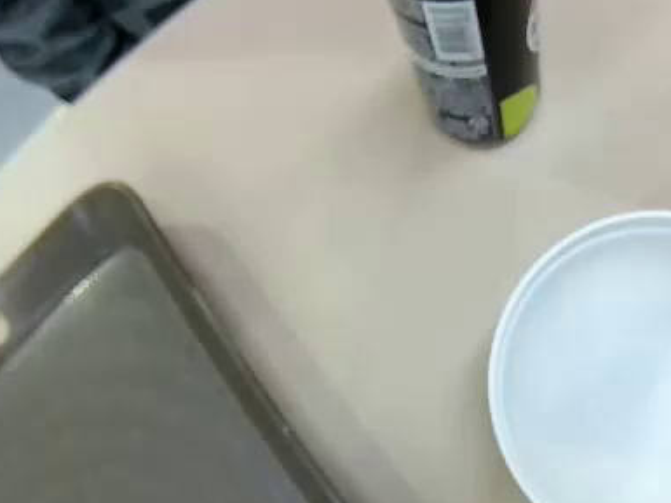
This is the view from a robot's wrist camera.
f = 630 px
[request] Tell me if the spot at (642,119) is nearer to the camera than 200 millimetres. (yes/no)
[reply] no
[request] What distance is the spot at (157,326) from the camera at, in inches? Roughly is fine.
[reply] That's 10 inches.
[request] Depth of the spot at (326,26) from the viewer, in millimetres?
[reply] Roughly 303 millimetres from the viewpoint.
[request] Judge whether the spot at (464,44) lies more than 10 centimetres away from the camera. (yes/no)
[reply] yes
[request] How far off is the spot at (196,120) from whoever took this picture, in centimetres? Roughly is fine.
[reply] The spot at (196,120) sits about 30 centimetres away.
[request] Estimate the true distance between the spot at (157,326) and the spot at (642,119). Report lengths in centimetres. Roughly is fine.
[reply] Looks like 23 centimetres.
